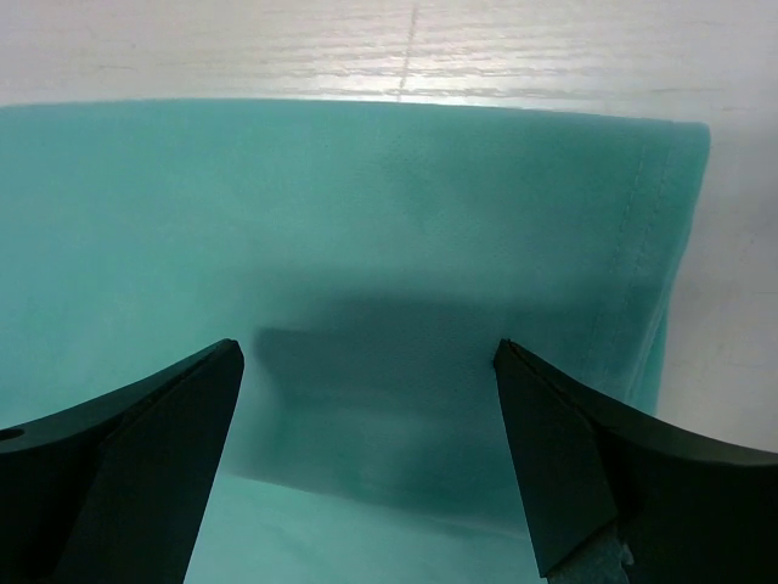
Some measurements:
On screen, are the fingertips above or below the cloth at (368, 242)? below
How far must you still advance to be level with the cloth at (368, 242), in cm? 2.6 cm
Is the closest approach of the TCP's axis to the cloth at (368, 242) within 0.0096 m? no
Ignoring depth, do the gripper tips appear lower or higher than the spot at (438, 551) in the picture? higher
